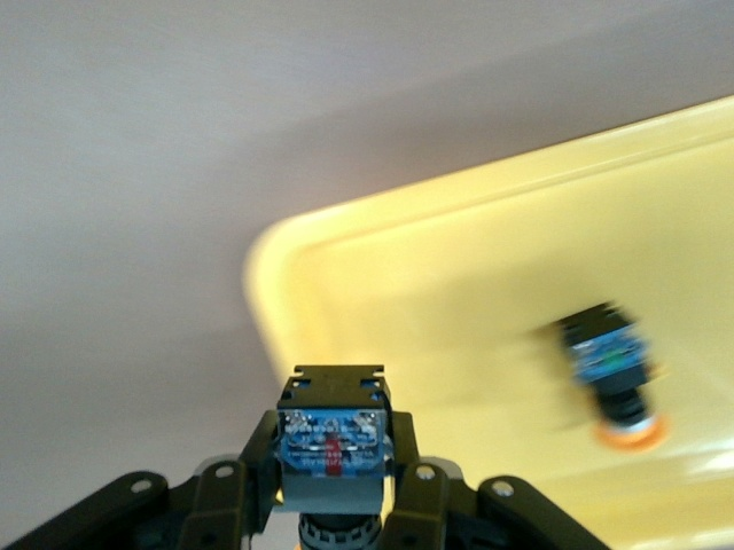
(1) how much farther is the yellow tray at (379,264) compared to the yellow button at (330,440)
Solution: Approximately 11.1 centimeters
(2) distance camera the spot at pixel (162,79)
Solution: Approximately 21.7 centimeters
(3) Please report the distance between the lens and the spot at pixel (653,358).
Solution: Approximately 25.9 centimeters
